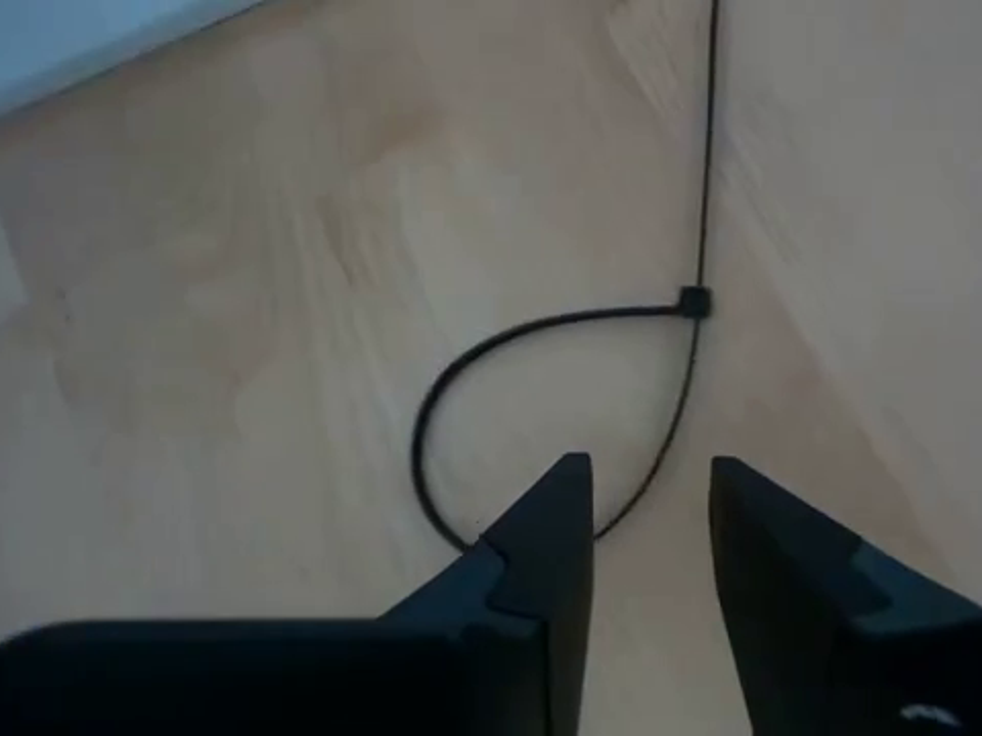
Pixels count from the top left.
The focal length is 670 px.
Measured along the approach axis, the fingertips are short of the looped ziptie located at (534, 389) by 5 centimetres.
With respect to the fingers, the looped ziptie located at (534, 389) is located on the left.
